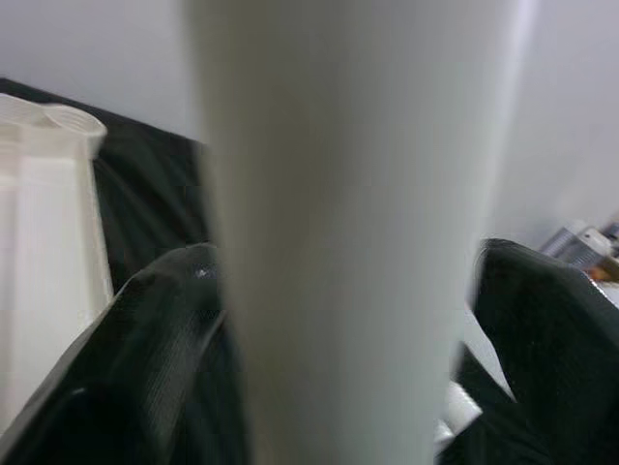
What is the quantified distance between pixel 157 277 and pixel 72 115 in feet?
1.58

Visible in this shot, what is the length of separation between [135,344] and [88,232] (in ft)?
1.14

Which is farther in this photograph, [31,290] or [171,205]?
[171,205]

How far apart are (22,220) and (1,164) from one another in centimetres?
7.5

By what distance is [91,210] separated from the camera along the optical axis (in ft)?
1.26

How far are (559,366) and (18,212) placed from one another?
40.2 centimetres

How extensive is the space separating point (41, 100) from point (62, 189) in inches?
6.37

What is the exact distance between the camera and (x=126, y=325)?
0.204 ft

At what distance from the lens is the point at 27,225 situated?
331mm

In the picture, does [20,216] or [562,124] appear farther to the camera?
[562,124]

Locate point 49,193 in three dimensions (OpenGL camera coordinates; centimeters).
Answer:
(-25.0, 3.7, -37.2)

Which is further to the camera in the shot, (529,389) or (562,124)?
(562,124)

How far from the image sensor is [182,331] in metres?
0.07

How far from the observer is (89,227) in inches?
14.41

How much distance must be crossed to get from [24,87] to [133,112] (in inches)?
4.90

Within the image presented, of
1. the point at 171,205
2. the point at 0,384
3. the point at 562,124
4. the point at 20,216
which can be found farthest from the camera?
the point at 562,124

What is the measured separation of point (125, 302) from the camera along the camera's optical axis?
67mm

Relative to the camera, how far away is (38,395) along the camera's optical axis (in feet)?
0.20

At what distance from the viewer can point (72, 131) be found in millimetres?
416

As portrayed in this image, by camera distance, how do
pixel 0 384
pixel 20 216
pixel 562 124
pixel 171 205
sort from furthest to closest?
pixel 562 124, pixel 171 205, pixel 20 216, pixel 0 384

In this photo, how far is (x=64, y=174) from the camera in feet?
1.31

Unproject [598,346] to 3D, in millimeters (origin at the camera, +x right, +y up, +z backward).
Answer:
(43, -17, -59)

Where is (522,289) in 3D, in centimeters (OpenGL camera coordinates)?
(4.0, -1.1, -7.5)
